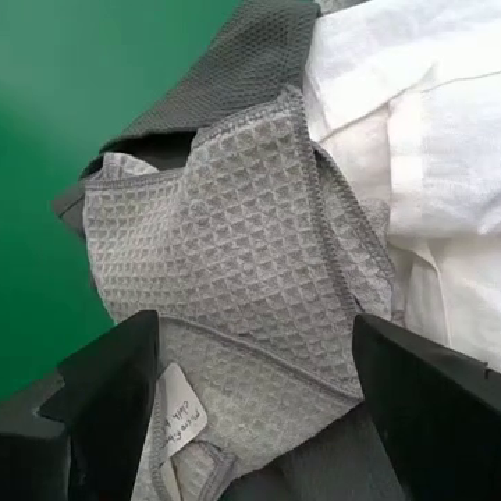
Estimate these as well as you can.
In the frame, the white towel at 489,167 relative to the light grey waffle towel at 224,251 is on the right.
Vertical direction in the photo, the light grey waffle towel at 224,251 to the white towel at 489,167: up.
